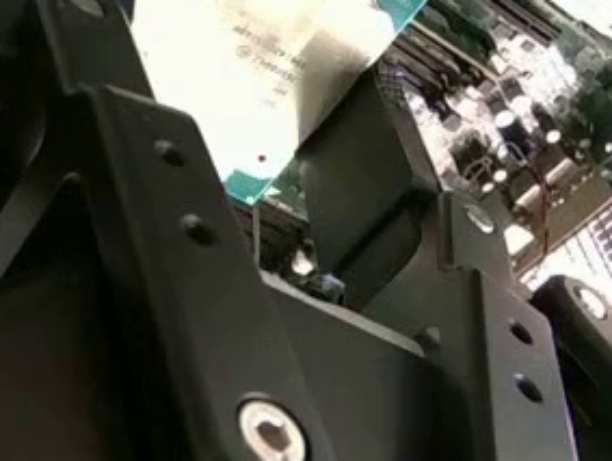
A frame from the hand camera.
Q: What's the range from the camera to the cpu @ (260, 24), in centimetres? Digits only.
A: 15.7
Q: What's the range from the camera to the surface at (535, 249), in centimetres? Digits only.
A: 41.5
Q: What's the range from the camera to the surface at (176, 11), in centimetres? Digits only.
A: 15.0
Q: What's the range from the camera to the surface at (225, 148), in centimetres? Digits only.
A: 16.7
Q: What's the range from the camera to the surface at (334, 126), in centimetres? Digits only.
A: 17.1
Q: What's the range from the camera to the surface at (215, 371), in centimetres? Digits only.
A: 7.1
